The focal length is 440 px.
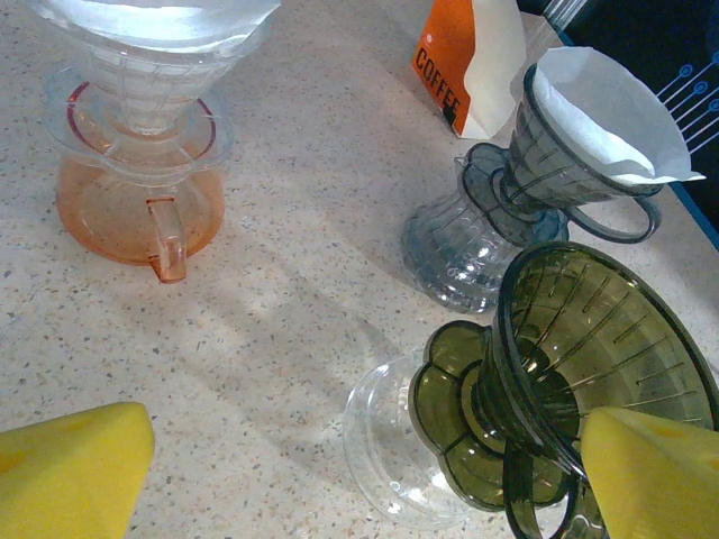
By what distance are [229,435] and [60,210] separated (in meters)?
0.18

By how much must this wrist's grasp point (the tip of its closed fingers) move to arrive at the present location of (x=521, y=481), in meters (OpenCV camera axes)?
(0.062, 0.048, 0.075)

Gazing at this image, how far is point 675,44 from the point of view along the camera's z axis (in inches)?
26.68

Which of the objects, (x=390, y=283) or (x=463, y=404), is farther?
(x=390, y=283)

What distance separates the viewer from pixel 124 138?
0.736 ft

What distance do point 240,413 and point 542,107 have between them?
0.818 ft

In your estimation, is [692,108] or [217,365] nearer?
[217,365]

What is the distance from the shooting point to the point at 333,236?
363 millimetres

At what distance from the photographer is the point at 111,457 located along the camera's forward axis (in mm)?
80

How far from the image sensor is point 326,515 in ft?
0.84

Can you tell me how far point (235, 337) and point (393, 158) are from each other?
0.25 m

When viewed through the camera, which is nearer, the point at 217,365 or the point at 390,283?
the point at 217,365

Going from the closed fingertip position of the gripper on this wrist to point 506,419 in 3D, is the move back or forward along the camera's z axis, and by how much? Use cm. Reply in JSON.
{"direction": "forward", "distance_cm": 6.5}

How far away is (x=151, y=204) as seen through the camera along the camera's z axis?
23.6 centimetres

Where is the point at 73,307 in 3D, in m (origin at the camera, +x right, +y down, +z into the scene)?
(-0.173, 0.023, 0.262)

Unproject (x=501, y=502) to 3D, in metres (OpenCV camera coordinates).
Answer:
(0.064, 0.105, 0.194)

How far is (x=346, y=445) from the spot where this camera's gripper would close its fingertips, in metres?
0.21

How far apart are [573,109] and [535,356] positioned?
128mm

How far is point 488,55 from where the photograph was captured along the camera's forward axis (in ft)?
1.45

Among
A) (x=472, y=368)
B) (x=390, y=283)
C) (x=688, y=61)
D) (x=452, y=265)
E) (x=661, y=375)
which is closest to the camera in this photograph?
(x=661, y=375)

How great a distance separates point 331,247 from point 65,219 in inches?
7.24

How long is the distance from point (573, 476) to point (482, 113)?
0.42 m

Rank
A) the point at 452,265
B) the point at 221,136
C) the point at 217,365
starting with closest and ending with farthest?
the point at 221,136
the point at 217,365
the point at 452,265

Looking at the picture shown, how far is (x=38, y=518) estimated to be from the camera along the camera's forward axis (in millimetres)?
64

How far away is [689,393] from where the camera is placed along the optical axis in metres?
0.18

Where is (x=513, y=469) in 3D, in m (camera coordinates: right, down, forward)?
(0.061, 0.079, 0.170)

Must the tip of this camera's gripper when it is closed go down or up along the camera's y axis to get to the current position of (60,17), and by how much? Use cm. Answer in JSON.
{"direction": "up", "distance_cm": 11.9}
